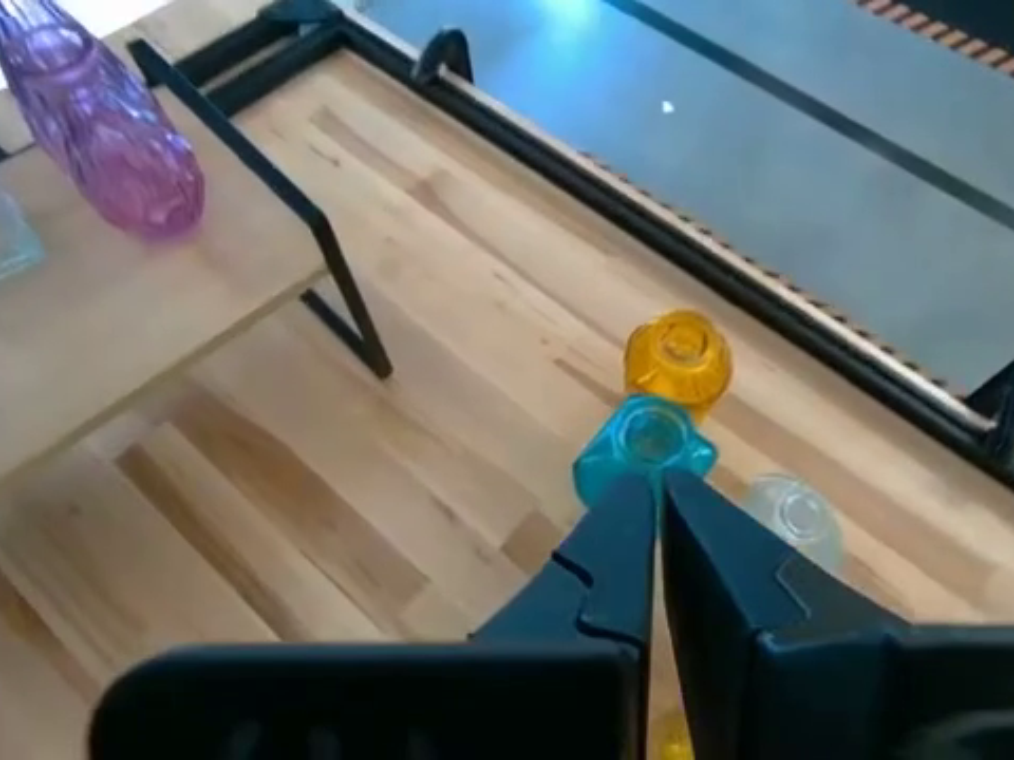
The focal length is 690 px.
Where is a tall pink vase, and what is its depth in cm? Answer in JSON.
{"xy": [104, 129], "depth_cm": 33.9}
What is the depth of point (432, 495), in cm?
48.3
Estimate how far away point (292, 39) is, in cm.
68.9
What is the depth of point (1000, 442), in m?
0.492
